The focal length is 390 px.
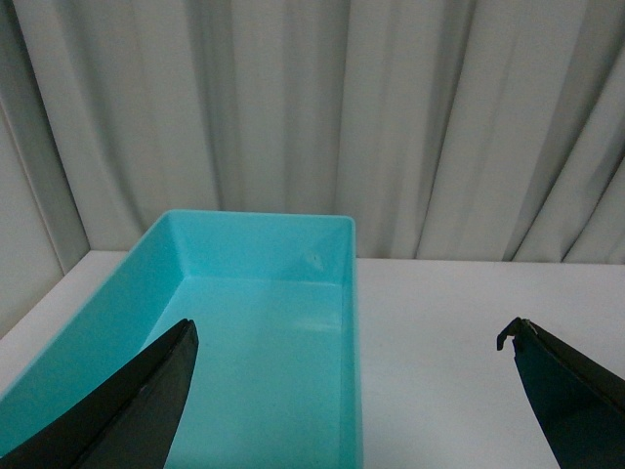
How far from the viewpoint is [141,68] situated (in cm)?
44.7

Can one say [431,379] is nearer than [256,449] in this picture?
No

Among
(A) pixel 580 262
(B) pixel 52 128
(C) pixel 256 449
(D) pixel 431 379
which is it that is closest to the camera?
(C) pixel 256 449

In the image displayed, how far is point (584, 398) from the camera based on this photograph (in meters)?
0.077

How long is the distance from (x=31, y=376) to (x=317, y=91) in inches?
15.28

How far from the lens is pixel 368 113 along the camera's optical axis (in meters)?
0.458

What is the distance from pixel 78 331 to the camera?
32.2 centimetres

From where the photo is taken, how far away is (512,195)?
1.667ft

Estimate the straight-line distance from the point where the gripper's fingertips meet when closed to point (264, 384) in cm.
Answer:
31.7

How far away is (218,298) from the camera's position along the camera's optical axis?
0.503 m

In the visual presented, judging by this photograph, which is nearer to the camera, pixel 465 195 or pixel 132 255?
pixel 132 255

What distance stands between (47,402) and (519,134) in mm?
532

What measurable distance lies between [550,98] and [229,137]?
1.241 feet

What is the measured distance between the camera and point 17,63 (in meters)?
0.434

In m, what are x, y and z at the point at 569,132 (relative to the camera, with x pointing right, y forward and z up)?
(0.314, 0.470, 0.131)

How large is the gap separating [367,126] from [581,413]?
0.425 m

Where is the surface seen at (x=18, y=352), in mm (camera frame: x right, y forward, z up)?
(-325, 427, -124)

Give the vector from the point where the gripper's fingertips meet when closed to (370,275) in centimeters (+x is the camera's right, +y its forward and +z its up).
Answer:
(7.5, 45.7, -2.8)

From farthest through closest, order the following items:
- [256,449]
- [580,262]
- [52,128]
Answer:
1. [580,262]
2. [52,128]
3. [256,449]

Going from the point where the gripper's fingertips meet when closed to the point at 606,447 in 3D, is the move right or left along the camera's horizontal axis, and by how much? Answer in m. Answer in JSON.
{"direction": "right", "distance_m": 0.046}

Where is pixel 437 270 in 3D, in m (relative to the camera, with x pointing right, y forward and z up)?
(0.185, 0.572, -0.044)

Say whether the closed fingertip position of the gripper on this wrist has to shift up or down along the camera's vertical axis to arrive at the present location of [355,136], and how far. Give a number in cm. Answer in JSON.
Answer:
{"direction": "up", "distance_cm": 14.7}

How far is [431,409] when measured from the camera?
1.215 ft

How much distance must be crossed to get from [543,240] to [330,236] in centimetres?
32.3

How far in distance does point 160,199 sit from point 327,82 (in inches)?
10.78

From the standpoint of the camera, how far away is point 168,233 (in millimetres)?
490

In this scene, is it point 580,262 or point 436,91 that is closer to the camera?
point 436,91
